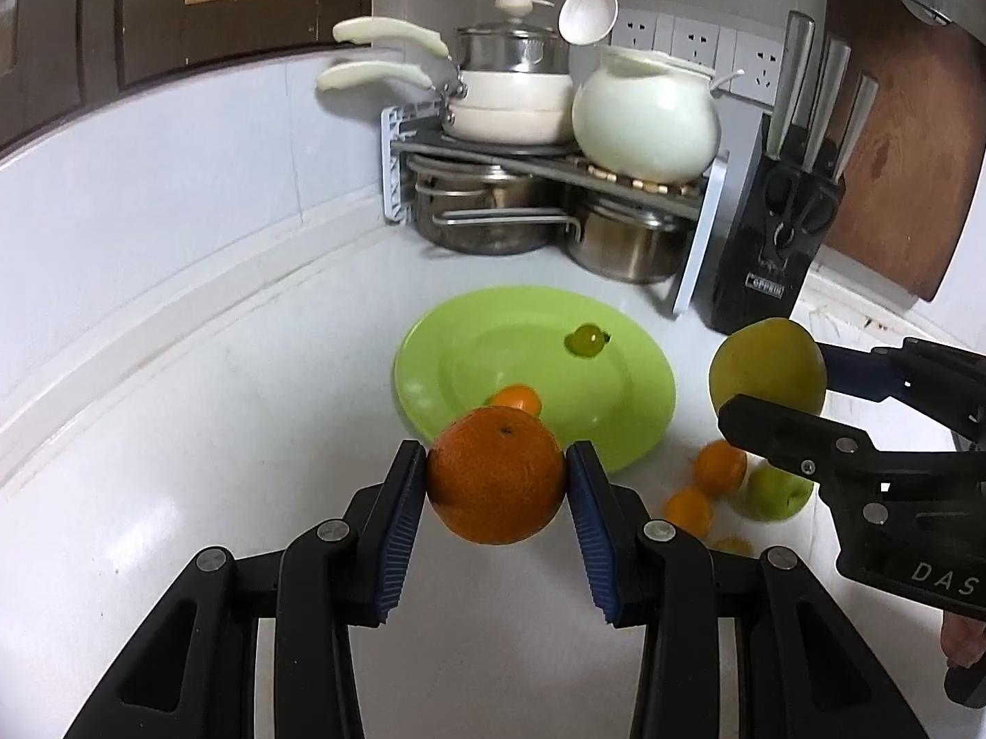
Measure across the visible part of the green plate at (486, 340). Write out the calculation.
Real size ~ 22.3 cm
Edges: (399, 348), (674, 396)
Size in the image = sqrt((674 - 399)**2 + (396 - 348)**2) = 279 px
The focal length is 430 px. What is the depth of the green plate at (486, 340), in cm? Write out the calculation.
Distance = focal length * real size / size in the image = 430 * 22.3 / 279 = 34.4 cm
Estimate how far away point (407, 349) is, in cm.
33.8
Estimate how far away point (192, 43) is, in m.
0.280
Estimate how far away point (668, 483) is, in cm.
27.1
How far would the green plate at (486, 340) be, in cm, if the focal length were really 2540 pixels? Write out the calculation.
Distance = focal length * real size / size in the image = 2540 * 22.3 / 279 = 203.0 cm
